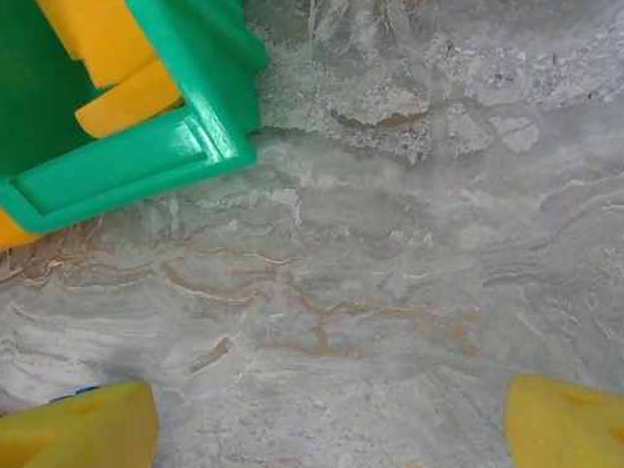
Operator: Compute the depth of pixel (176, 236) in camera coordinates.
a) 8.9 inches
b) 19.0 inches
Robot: a
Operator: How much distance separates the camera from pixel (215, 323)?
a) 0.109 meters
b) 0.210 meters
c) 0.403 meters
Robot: b
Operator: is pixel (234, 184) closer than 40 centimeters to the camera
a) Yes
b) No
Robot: a
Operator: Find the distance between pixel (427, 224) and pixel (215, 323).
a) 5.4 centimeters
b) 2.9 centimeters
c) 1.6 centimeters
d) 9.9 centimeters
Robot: d
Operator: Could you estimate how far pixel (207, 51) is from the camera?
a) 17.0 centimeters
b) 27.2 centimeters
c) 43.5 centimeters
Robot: a
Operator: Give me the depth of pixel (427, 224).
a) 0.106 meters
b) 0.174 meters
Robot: b
